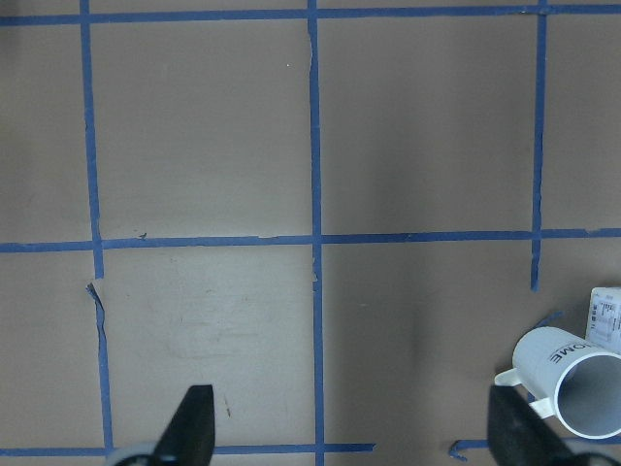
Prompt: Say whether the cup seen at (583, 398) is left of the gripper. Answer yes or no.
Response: No.

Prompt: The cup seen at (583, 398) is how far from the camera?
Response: 464mm.

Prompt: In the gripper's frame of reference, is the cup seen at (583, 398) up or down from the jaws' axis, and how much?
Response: 144mm down.

